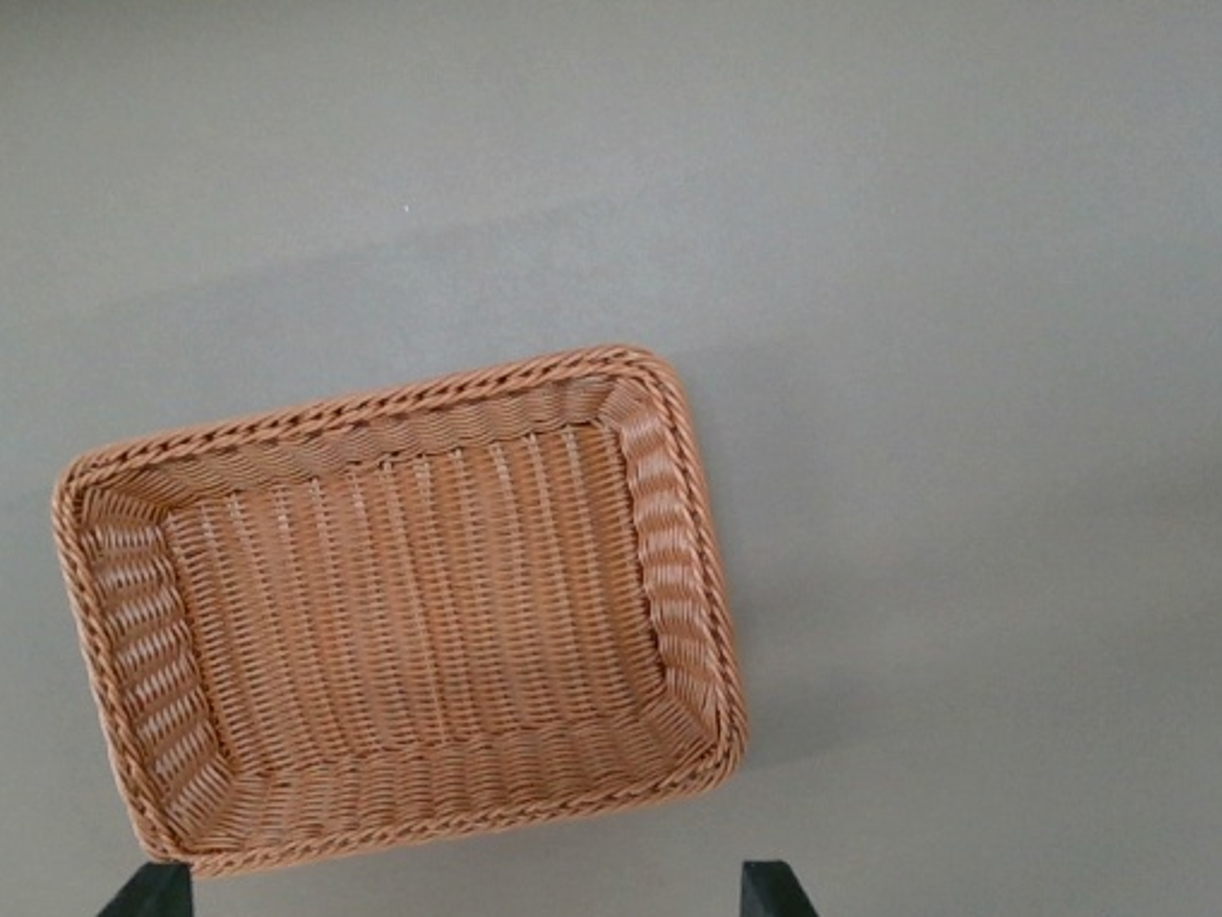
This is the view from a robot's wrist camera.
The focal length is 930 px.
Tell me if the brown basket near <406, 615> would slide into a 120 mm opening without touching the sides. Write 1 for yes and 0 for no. 0
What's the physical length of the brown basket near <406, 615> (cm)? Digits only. 33.9
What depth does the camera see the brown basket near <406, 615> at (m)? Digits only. 0.549
